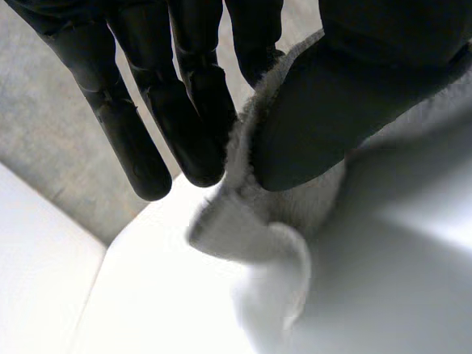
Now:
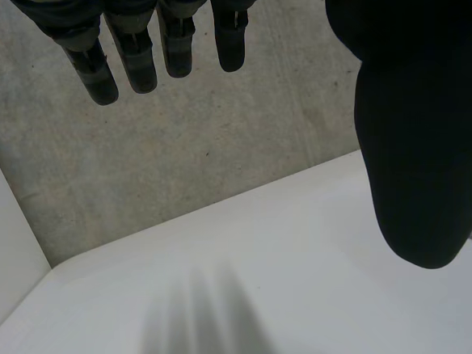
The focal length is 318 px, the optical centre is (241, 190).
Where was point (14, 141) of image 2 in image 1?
[18, 149]
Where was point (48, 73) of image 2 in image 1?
[15, 70]
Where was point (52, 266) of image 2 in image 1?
[107, 246]
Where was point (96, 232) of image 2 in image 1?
[131, 201]
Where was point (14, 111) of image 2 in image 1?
[4, 121]
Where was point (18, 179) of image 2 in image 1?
[40, 183]
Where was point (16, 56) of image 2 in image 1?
out of view
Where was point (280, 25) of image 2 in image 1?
out of view
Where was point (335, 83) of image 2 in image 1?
out of view
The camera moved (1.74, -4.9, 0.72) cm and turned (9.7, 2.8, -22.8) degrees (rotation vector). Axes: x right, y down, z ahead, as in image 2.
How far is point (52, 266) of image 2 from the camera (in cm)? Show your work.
Match in image 1: (107, 246)
Lens distortion: small
Corrected for the turn = (107, 246) rotated by (-9.7, -2.8, 22.8) degrees = (61, 240)
Parallax in y = 240 - 266 = -26 px
Pixels from centre = 240 - 190 = 50 px
Depth = (focal length * move down - pixels from centre * move ahead) / parallax = (318 * (-4.9) - 50 * 0.72) / (-26) = (-1558.2 - 36) / (-26) = -1594.2 / (-26) = 61.3 cm
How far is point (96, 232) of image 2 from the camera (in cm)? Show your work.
Match in image 1: (131, 201)
Lens distortion: small
Corrected for the turn = (131, 201) rotated by (-9.7, -2.8, 22.8) degrees = (106, 207)
Parallax in y = 207 - 232 = -25 px
Pixels from centre = 207 - 190 = 17 px
Depth = (focal length * move down - pixels from centre * move ahead) / parallax = (318 * (-4.9) - 17 * 0.72) / (-25) = (-1558.2 - 12.24) / (-25) = -1570.44 / (-25) = 62.8 cm
